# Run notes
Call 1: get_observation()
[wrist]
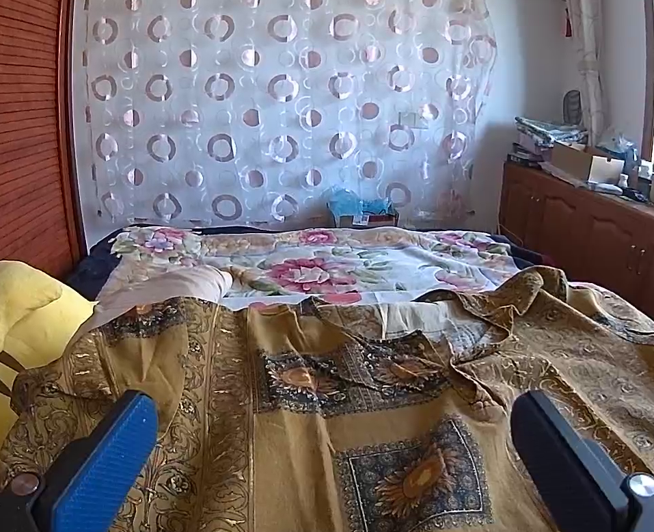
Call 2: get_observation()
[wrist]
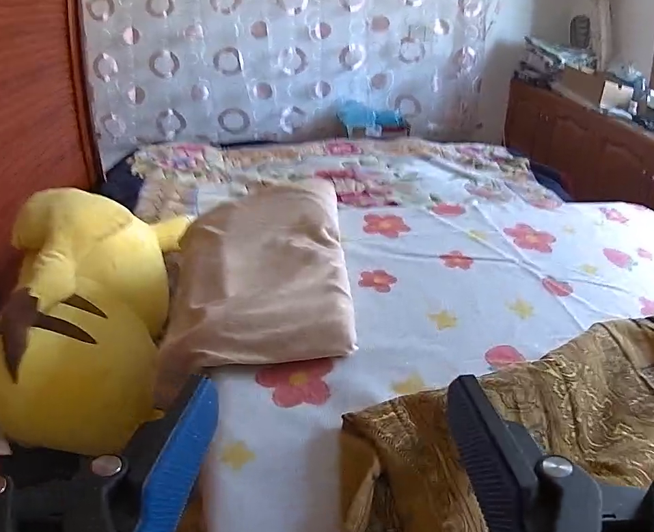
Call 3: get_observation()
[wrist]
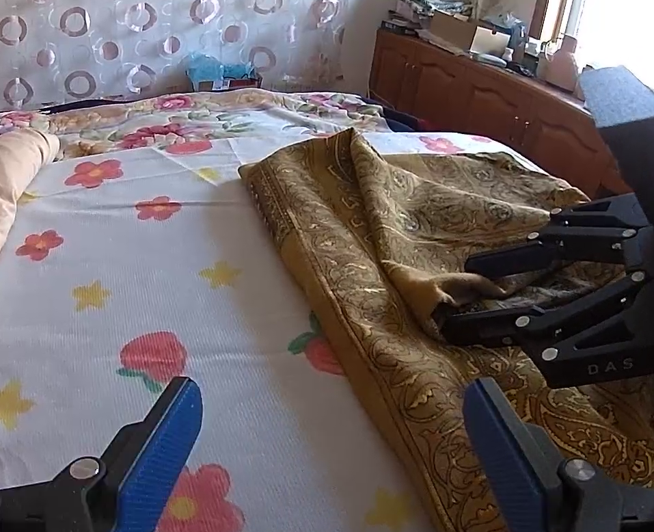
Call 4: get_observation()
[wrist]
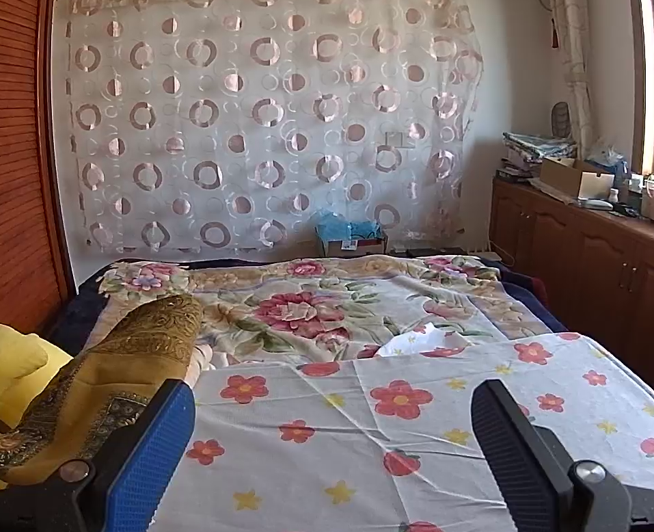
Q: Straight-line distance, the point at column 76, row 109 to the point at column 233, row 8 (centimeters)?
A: about 92 centimeters
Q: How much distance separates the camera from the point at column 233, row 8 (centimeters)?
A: about 172 centimeters
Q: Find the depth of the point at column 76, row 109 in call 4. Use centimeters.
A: about 175 centimeters
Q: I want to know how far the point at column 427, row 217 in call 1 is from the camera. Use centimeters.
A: about 221 centimeters
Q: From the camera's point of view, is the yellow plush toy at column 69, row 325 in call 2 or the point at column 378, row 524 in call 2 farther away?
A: the yellow plush toy at column 69, row 325 in call 2
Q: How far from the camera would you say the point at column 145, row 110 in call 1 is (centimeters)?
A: about 186 centimeters
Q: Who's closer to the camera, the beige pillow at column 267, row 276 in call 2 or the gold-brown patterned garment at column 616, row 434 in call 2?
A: the gold-brown patterned garment
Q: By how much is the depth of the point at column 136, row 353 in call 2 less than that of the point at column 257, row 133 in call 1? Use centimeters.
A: 154 centimeters
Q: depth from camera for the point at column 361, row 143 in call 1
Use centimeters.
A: about 207 centimeters
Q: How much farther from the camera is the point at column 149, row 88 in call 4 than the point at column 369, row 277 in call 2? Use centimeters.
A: 141 centimeters
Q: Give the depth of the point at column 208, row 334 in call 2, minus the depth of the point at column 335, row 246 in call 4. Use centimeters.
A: -170 centimeters
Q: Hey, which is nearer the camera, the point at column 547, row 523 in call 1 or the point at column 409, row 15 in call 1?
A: the point at column 547, row 523 in call 1
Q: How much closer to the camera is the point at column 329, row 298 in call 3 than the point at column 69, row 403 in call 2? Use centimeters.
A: 14 centimeters
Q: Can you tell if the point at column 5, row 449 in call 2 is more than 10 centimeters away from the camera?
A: yes
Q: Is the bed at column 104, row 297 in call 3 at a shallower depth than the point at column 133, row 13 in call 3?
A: yes
